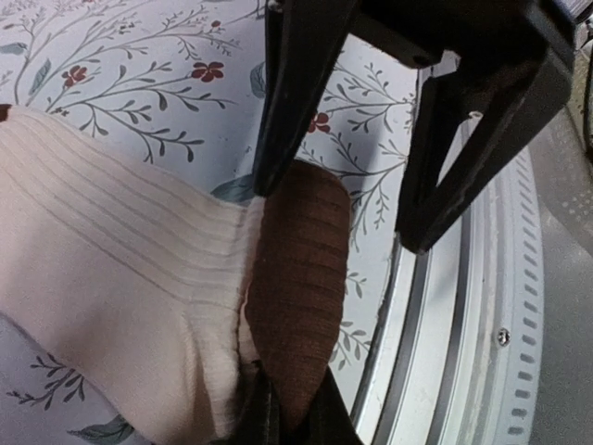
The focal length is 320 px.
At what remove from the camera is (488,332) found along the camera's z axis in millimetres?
139

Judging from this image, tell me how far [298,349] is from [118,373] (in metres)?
0.060

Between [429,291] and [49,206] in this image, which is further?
[429,291]

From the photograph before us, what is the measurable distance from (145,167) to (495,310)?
0.188m

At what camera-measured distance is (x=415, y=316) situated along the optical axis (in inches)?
5.19

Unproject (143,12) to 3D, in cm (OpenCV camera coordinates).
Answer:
(-9.7, -13.2, 15.8)

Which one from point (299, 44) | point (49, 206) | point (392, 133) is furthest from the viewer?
point (392, 133)

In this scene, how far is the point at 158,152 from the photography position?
125 millimetres

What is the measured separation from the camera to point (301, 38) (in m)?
0.062

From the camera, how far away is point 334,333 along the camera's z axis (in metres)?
0.084

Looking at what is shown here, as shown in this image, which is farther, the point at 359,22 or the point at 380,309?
the point at 380,309

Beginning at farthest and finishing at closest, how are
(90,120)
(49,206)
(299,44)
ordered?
(90,120) → (49,206) → (299,44)

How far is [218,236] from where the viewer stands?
11.4 centimetres

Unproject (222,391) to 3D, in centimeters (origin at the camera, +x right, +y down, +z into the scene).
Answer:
(-2.3, 5.5, 8.9)

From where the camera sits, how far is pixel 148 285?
9.8 centimetres

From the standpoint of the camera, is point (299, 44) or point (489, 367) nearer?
point (299, 44)

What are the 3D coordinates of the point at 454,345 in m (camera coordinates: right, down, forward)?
(0.078, 0.062, 0.132)

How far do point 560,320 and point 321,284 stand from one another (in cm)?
20.6

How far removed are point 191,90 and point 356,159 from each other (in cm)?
9.0

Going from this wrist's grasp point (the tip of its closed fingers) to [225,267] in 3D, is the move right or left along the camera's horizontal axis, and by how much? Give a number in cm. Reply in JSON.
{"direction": "left", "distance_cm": 2.4}

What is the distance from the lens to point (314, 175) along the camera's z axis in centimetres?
10.0

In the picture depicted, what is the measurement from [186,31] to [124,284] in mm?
148

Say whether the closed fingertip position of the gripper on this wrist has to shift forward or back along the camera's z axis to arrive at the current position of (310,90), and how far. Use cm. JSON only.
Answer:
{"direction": "back", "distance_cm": 2.7}

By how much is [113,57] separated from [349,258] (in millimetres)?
160

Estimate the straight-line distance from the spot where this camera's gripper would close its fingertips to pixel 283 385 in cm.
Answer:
2.3

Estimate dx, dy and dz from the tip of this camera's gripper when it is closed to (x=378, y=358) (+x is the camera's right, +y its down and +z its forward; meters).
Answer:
(0.035, 0.006, 0.025)

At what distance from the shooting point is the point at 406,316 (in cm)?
13.1
